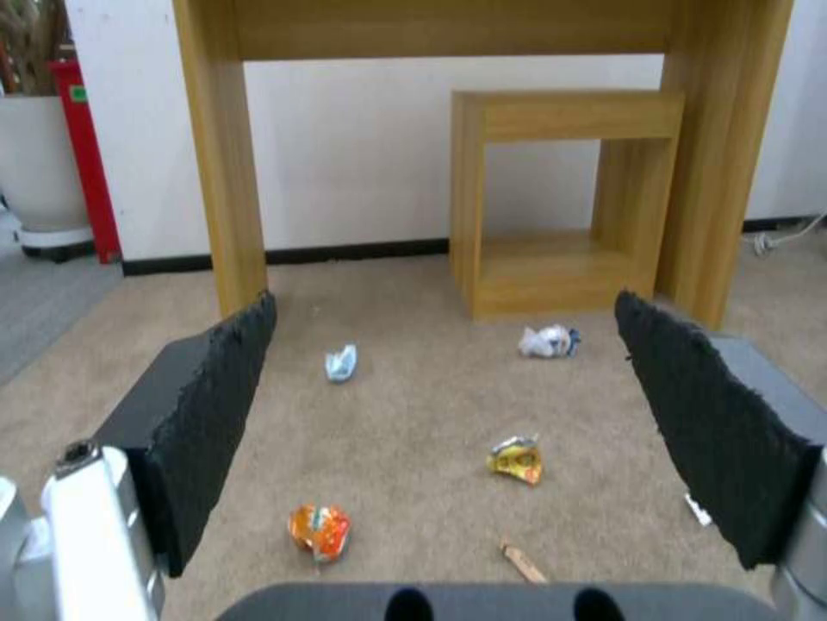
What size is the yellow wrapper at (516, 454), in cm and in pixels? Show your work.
Actual size ~ 8.6 cm
Edge pixels: (494, 446), (541, 463)
Size in the image = sqrt((541 - 494)**2 + (463 - 446)**2) = 50 px
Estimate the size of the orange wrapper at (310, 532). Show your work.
Actual size ~ 8.7 cm
Edge pixels: (290, 531), (347, 535)
Size in the image = sqrt((347 - 290)**2 + (535 - 531)**2) = 57 px
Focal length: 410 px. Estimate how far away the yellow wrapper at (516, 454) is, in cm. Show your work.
Distance = focal length * actual size / size in the image = 410 * 8.6 / 50 = 70.5 cm
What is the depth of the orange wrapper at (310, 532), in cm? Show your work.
Distance = focal length * actual size / size in the image = 410 * 8.7 / 57 = 62.6 cm
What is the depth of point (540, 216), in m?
1.661
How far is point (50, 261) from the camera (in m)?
1.696
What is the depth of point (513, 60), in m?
1.510
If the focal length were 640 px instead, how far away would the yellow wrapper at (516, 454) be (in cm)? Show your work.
Distance = focal length * actual size / size in the image = 640 * 8.6 / 50 = 110.1 cm
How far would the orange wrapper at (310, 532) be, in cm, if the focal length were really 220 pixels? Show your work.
Distance = focal length * actual size / size in the image = 220 * 8.7 / 57 = 33.6 cm
